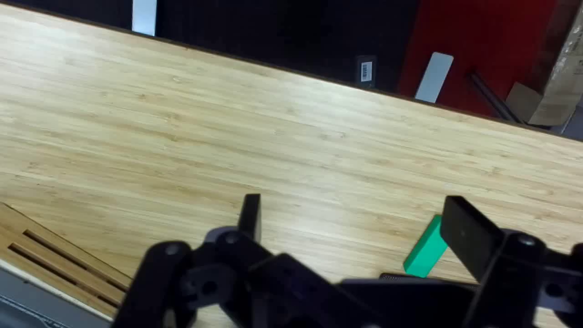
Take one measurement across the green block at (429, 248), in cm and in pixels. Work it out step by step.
Actual size: about 3.3 cm
Endpoints: (418, 241), (440, 255)
Apparent size = sqrt((440 - 418)^2 + (255 - 241)^2) = 26 px
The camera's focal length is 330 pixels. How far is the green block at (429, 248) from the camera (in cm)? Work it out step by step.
Depth = focal length * actual size / apparent size = 330 * 3.3 / 26 = 41.9 cm
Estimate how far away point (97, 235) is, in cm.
45.6
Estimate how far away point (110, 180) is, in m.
0.415
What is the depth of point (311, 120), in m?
0.371
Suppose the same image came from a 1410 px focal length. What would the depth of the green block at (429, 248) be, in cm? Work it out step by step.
Depth = focal length * actual size / apparent size = 1410 * 3.3 / 26 = 179.0 cm
